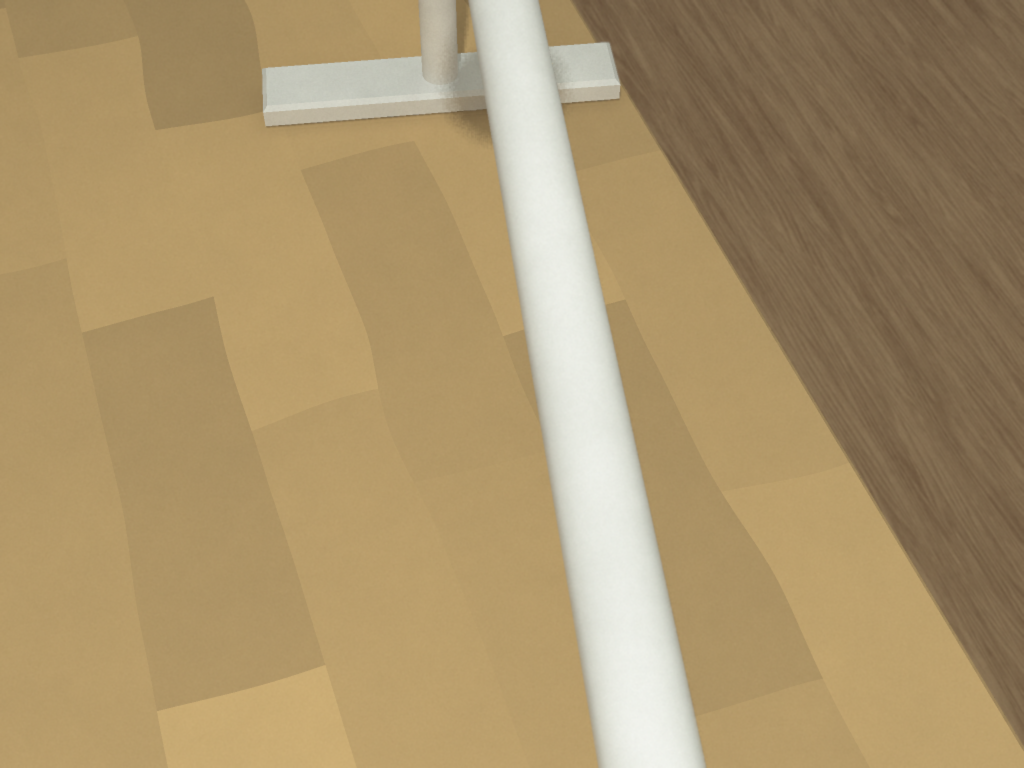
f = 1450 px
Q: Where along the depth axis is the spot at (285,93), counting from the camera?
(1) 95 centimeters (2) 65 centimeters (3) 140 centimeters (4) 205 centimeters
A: (2) 65 centimeters
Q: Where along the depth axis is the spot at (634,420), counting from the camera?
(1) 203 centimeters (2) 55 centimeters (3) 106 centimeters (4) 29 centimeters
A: (2) 55 centimeters
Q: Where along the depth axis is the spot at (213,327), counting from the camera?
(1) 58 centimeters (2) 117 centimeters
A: (1) 58 centimeters
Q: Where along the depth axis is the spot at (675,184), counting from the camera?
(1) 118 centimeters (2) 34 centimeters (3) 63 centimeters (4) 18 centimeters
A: (3) 63 centimeters
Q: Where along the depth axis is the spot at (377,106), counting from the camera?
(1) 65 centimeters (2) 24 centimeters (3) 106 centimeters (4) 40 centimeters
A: (1) 65 centimeters
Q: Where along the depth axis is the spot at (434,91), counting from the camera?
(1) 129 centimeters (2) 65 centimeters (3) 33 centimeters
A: (2) 65 centimeters
